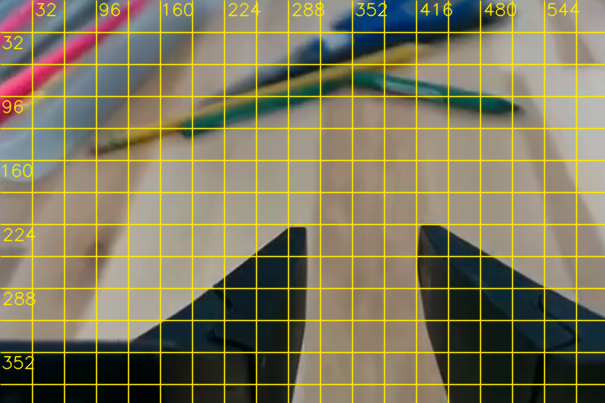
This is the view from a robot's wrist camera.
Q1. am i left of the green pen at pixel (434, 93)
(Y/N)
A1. Y.

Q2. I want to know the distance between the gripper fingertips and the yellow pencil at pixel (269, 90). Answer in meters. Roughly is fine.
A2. 0.17m.

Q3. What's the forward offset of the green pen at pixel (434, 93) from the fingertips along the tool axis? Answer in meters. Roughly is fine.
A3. 0.14m.

